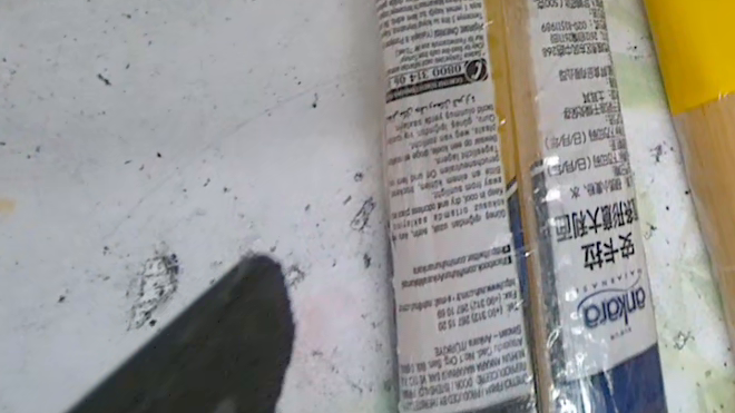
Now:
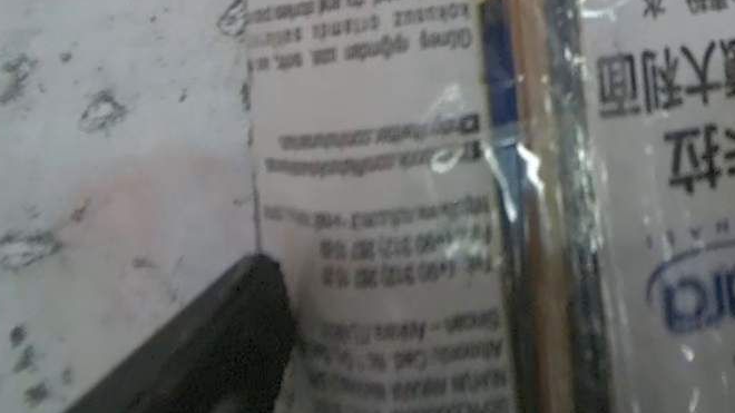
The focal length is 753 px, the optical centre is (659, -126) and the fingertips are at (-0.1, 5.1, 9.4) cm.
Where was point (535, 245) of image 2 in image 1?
[533, 296]
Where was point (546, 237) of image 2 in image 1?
[538, 292]
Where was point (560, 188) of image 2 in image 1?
[545, 271]
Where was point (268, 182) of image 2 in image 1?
[404, 292]
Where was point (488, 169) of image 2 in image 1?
[514, 267]
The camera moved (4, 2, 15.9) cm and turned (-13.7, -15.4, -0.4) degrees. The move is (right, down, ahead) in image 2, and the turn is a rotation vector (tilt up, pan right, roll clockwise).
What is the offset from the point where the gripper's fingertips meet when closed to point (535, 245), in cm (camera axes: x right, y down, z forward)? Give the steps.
Match in image 1: (533, 296)
Lens distortion: small
Corrected for the turn = (533, 296) rotated by (13.7, 15.4, 0.4) degrees = (738, 81)
Shift in x = 738 - 535 = 203 px
Pixels from centre = 738 - 659 = 79 px
Depth = (focal length * move right - pixels from centre * move ahead) / shift = (753 * 4 - 79 * 15.9) / 203 = (3012 - 1256.1) / 203 = 1755.9 / 203 = 8.6 cm
Right of the camera ~ -1.4 cm
Down from the camera ~ 4.0 cm
From the fingertips = (right, down, depth) - fingertips = (-1.4, 4.0, 8.6) - (-0.1, 5.1, 9.4) = (-1.3, -1.1, -0.8) cm
Between the fingers? maybe
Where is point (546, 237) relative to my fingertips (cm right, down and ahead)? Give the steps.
Match in image 1: (538, 292)
Lens distortion: small
Corrected for the turn = (538, 292) rotated by (13.7, 15.4, 0.4) degrees = (742, 78)
Shift in x = 742 - 546 = 196 px
Pixels from centre = 742 - 659 = 83 px
Depth = (focal length * move right - pixels from centre * move ahead) / shift = (753 * 4 - 83 * 15.9) / 196 = (3012 - 1319.7) / 196 = 1692.3 / 196 = 8.6 cm
Right of the camera ~ -1.3 cm
Down from the camera ~ 3.9 cm
From the fingertips = (right, down, depth) - fingertips = (-1.3, 3.9, 8.6) - (-0.1, 5.1, 9.4) = (-1.2, -1.2, -0.8) cm
Between the fingers? maybe
